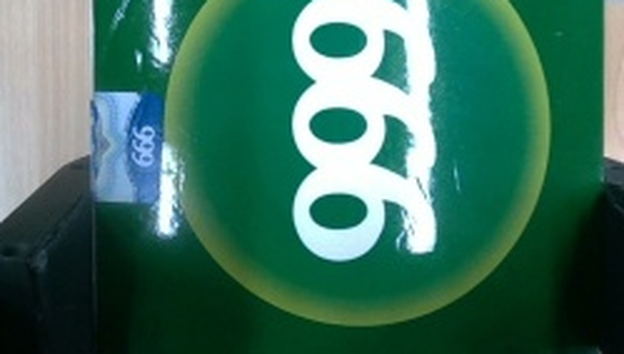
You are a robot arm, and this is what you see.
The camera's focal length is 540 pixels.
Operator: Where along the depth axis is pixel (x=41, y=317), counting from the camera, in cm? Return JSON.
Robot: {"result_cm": 6.3}
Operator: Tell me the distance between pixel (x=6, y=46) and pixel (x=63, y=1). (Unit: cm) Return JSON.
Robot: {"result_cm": 3.6}
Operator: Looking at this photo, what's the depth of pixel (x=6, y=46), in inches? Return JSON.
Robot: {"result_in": 10.3}
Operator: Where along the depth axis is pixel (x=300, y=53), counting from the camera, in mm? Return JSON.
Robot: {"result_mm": 64}
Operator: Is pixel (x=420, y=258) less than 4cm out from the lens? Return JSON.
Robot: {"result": false}
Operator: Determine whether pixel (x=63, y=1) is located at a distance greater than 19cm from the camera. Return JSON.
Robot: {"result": true}
